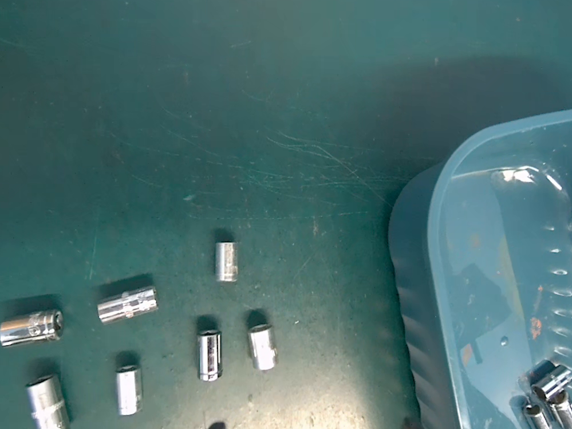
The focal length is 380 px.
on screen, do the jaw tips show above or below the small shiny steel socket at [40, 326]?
Below.

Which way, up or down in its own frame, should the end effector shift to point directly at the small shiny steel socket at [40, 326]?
Down.

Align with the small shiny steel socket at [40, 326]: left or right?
Left.

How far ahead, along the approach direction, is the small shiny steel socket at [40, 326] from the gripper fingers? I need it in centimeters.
6.7 centimeters.

